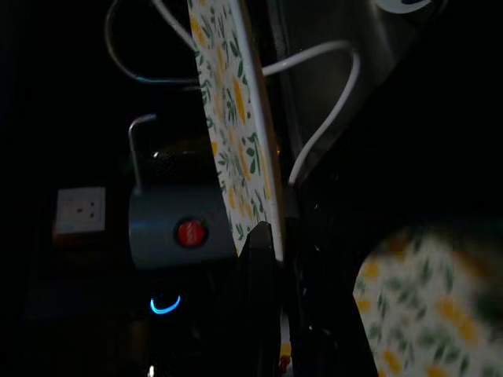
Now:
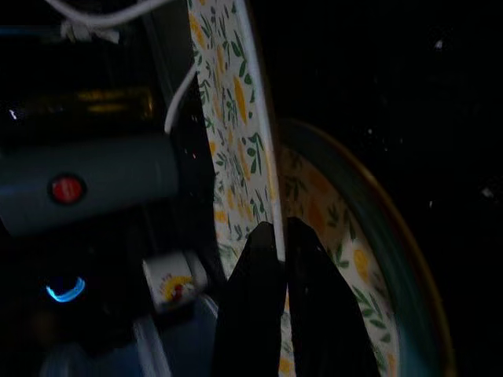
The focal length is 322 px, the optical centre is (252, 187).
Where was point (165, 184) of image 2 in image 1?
hidden
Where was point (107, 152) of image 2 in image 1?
hidden
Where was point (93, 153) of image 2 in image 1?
[218, 199]
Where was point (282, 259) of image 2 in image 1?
on the gripper
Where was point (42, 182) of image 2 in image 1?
[171, 223]
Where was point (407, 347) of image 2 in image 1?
out of view
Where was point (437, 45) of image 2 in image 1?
out of view
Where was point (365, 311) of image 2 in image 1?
out of view
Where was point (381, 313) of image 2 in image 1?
out of view
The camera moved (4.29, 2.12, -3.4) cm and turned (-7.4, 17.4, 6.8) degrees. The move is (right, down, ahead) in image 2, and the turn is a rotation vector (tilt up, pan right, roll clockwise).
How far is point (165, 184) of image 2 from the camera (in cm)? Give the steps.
Same point in image 1: hidden, so can't triangulate
Depth: about 49.1 cm
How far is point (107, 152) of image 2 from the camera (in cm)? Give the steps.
Same point in image 1: hidden, so can't triangulate
Depth: about 46.7 cm
